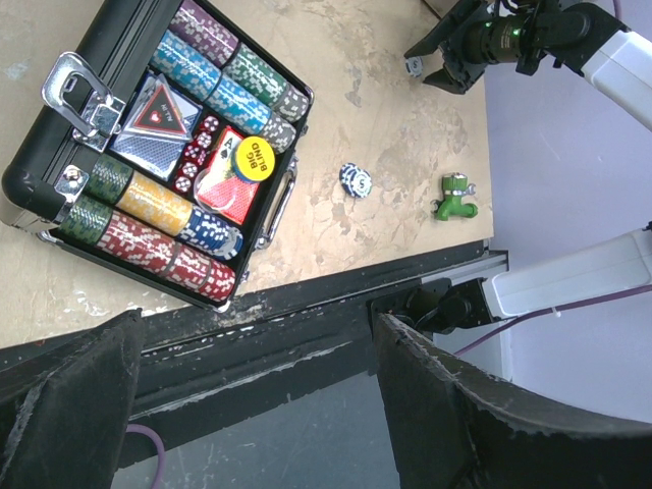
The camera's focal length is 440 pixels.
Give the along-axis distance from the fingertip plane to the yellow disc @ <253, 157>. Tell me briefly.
I'd say 32.4 centimeters.
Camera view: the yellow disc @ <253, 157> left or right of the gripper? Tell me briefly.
Going by the photo, left.
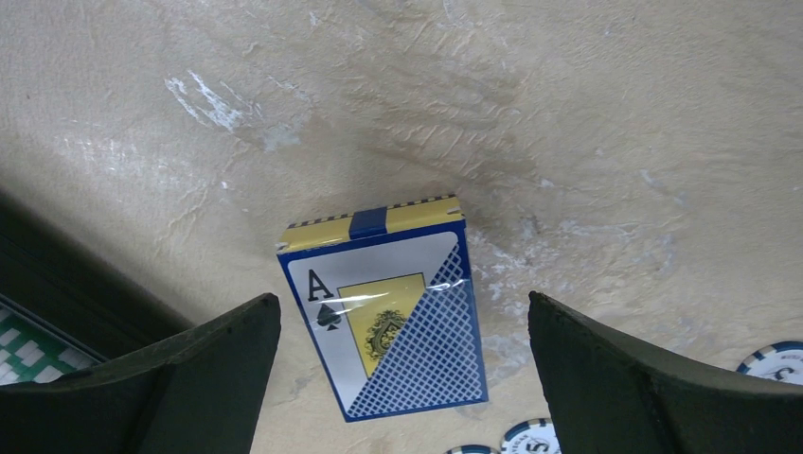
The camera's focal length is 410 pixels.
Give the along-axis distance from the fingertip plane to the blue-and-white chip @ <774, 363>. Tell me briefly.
I'd say 0.7 centimeters.
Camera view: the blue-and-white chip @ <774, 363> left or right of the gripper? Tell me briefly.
Going by the photo, right.
